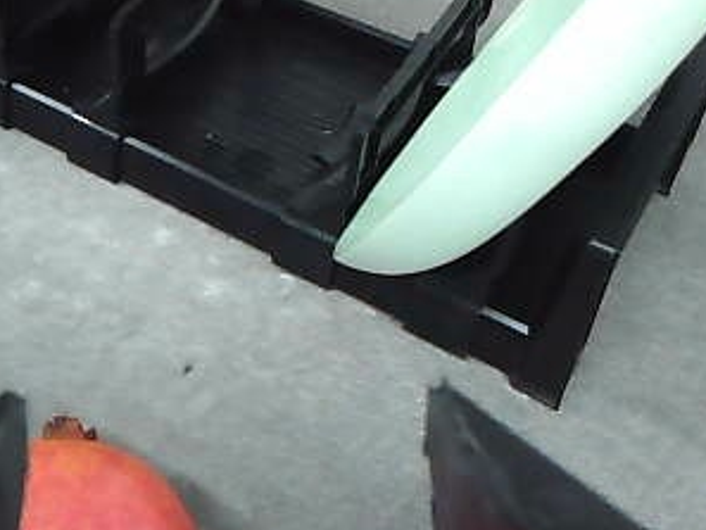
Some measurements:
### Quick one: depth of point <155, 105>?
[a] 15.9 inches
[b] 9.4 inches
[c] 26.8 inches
a

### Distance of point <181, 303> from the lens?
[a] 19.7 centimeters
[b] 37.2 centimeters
b

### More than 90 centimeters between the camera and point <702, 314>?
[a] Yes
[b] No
b

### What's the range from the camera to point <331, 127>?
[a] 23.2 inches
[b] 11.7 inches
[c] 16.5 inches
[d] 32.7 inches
c

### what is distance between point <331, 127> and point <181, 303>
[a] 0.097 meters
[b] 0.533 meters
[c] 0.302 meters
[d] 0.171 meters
a

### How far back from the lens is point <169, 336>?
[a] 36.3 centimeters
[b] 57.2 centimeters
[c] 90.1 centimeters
a

